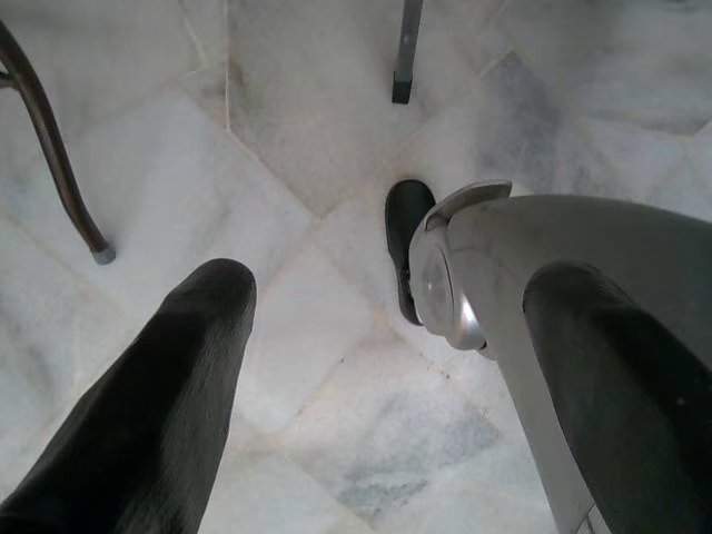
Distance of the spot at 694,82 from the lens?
57.1 cm
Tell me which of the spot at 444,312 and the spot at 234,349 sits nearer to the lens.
the spot at 234,349
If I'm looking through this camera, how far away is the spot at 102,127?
56.4 cm
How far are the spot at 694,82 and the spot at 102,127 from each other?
75.7 cm
